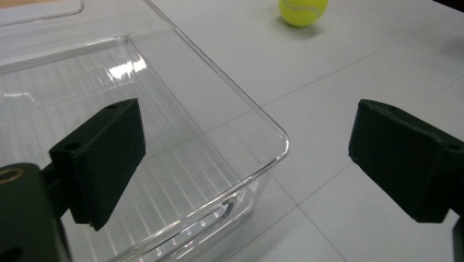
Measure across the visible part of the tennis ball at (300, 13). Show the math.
Physical size: about 5.4 cm
Edges: (281, 13), (322, 13)
Size in the image = 322 - 281 = 41 px
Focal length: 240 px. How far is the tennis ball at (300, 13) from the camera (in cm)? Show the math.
Depth = focal length * physical size / size in the image = 240 * 5.4 / 41 = 31.6 cm
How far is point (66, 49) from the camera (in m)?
0.252
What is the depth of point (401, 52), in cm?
33.9
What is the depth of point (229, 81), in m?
0.243
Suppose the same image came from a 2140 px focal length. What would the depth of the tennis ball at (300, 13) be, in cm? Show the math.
Depth = focal length * physical size / size in the image = 2140 * 5.4 / 41 = 281.9 cm
